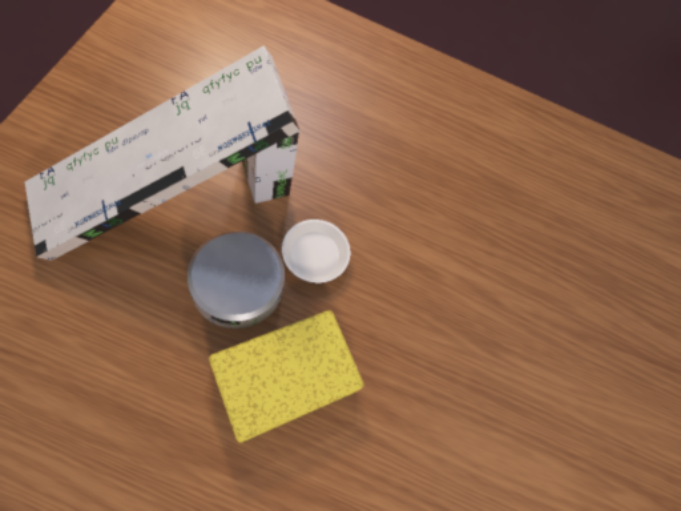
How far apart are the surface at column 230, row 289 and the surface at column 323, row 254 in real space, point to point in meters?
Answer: 0.105
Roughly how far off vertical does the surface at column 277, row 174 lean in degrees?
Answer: 0
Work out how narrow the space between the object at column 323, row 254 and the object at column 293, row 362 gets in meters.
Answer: 0.032
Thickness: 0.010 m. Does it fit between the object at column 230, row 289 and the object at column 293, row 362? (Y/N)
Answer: Y.
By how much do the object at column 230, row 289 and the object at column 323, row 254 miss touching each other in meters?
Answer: 0.006
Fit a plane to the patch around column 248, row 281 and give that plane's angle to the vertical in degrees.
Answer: 90
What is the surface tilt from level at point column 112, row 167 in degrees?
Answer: 29
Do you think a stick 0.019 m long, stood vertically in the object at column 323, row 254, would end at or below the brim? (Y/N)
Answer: N.
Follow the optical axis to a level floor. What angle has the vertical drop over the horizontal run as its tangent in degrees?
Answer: 65
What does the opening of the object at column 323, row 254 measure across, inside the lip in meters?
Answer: 0.062
